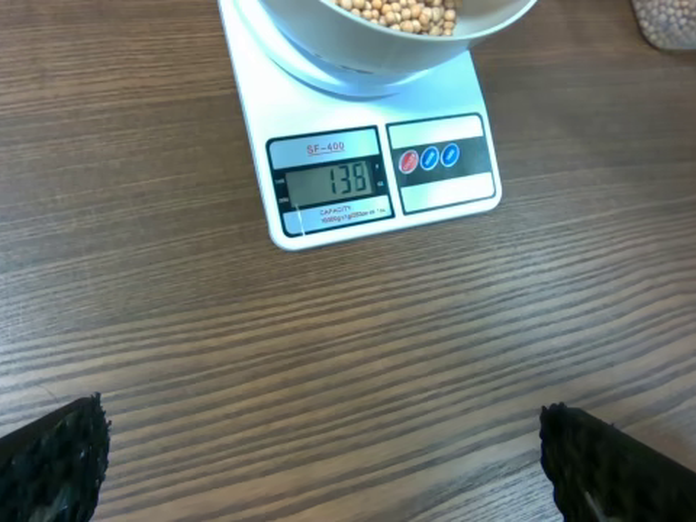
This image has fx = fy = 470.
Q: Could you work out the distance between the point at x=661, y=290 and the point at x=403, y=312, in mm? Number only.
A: 205
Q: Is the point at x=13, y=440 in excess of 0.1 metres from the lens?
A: No.
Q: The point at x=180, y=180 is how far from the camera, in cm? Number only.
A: 26.0
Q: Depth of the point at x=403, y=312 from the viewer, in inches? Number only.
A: 11.2
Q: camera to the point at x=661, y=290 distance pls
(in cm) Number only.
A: 34.7
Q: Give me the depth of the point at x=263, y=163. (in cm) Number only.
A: 25.5
